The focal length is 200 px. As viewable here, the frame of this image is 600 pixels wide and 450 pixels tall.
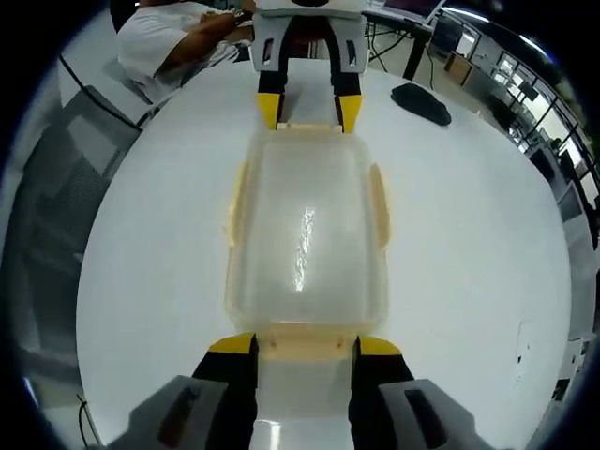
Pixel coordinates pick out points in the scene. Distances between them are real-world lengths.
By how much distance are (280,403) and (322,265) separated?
0.11 m

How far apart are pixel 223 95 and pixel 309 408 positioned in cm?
37.7

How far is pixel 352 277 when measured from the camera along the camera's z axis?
0.441 ft

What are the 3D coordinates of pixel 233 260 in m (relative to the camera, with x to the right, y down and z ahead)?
(-0.049, 0.015, 0.140)

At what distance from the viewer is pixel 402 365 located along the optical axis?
2.59 inches

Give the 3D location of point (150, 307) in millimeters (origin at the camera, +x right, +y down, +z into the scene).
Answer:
(-128, 58, 125)

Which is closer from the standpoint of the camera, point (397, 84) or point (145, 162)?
point (145, 162)

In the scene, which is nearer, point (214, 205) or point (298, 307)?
point (298, 307)

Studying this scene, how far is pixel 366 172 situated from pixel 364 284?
100 mm

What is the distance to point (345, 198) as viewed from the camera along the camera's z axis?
15.5 centimetres

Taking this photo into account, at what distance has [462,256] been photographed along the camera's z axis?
0.465 feet

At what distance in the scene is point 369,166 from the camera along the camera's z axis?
168mm

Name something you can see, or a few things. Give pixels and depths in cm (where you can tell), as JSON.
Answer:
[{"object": "clear plastic food container", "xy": [305, 234]}, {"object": "round white table", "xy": [469, 244], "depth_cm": 14.6}, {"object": "yellow latch", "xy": [305, 345], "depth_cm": 11.1}]

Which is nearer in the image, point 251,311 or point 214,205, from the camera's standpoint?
point 251,311

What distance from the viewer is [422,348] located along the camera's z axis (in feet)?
0.39

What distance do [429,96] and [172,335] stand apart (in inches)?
16.70

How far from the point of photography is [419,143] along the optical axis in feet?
0.61

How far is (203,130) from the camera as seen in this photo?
19.0 centimetres
